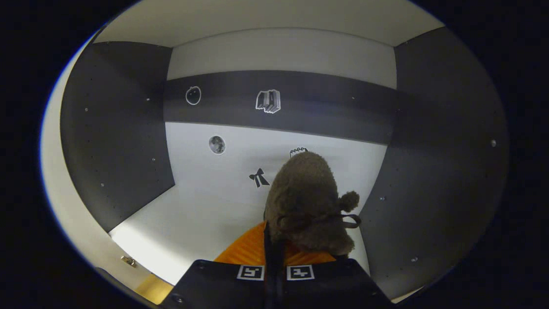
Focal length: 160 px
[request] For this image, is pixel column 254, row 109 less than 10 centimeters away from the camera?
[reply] no
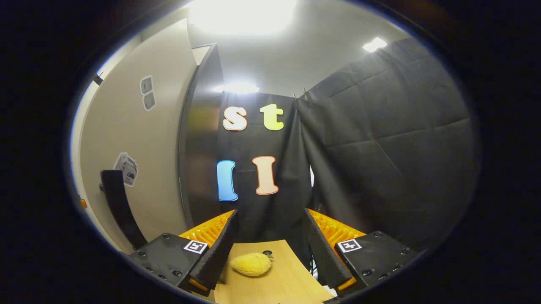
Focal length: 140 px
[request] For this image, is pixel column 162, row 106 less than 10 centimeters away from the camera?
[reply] no
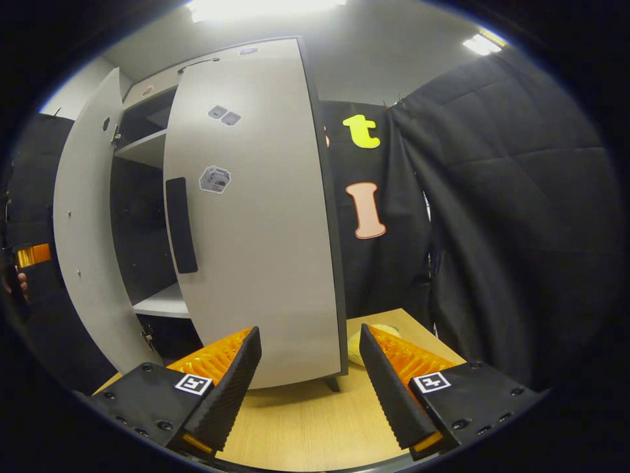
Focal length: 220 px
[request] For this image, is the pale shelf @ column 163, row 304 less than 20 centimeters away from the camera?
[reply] no
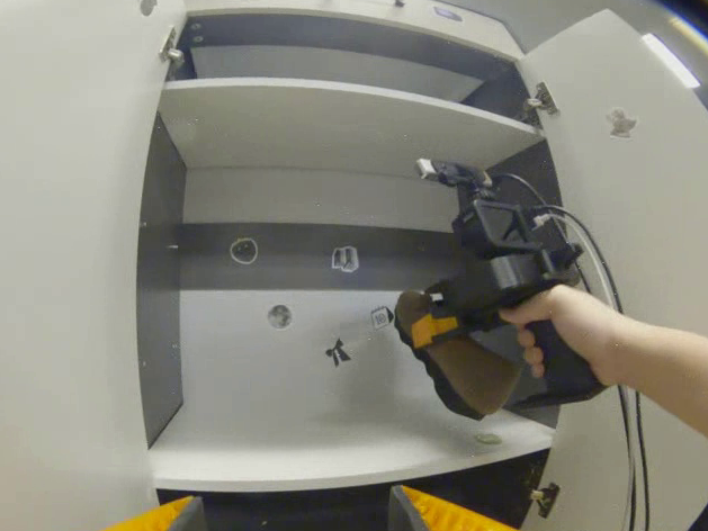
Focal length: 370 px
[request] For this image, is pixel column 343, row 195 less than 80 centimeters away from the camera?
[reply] yes
